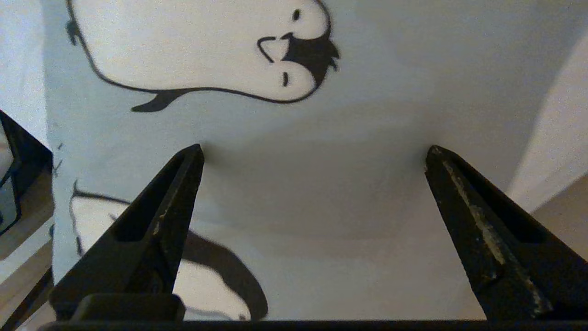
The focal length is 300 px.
What's the z-distance of pixel (100, 196) from the camera in cm? No need to be exact. Reply in plain English.
=> Estimated at 15 centimetres.
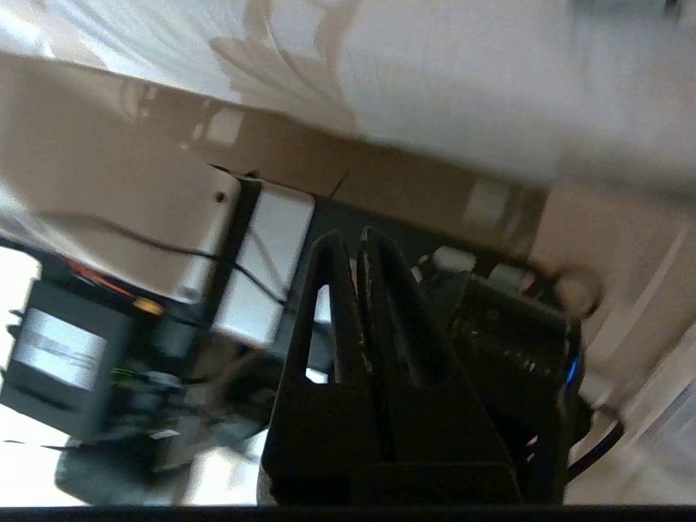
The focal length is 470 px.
What's the z-distance of pixel (670, 238) from the camera in cm? No need to be exact. Reply in plain English.
=> Estimated at 49 centimetres.
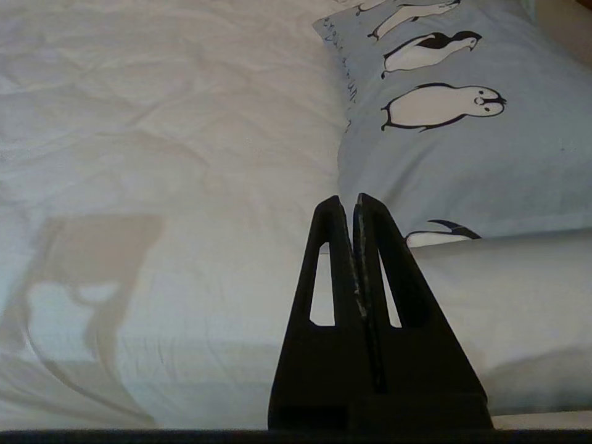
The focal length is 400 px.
What's the z-distance of pixel (46, 200) from the camera in cm? No need to be exact. Reply in plain English.
=> Estimated at 50 centimetres.
